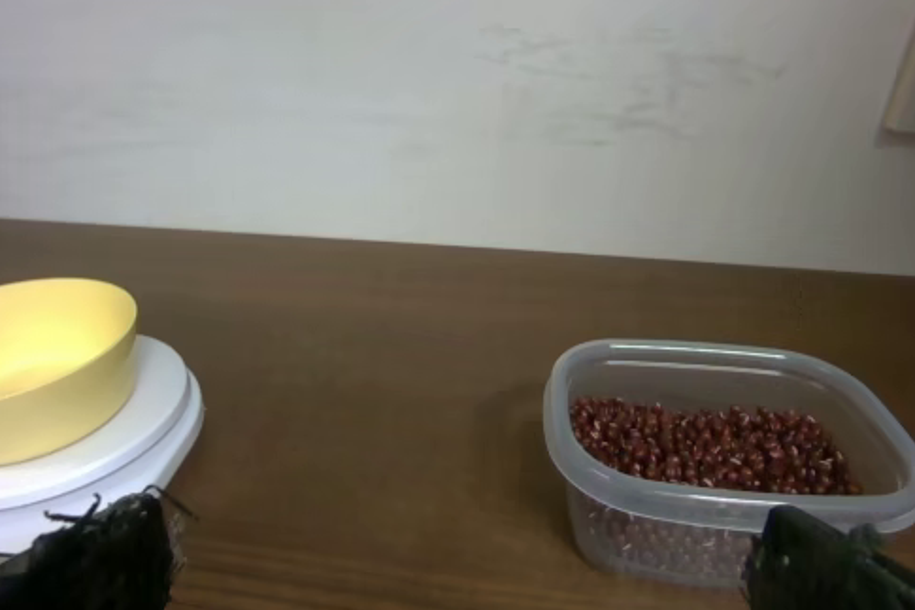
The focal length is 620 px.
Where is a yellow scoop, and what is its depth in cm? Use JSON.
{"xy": [2, 371], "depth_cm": 34.0}
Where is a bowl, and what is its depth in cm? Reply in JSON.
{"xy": [665, 531], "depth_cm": 25.6}
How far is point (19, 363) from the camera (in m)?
0.35
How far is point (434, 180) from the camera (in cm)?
60.2
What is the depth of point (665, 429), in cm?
31.8
